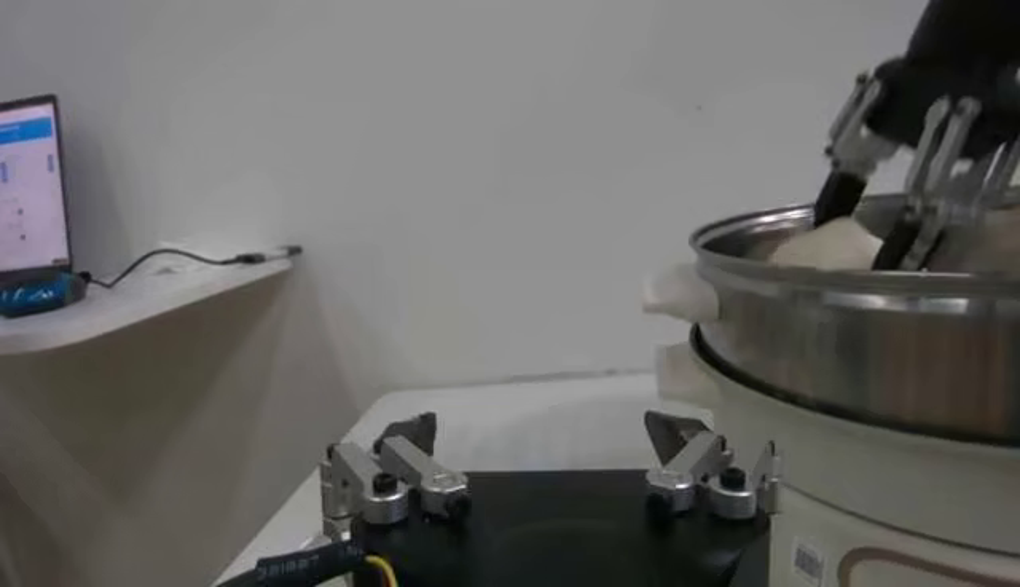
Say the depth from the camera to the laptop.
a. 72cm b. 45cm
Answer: a.
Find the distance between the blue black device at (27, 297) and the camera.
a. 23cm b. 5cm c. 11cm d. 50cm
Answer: d.
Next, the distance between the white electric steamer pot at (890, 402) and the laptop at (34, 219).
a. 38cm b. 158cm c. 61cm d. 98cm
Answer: d.
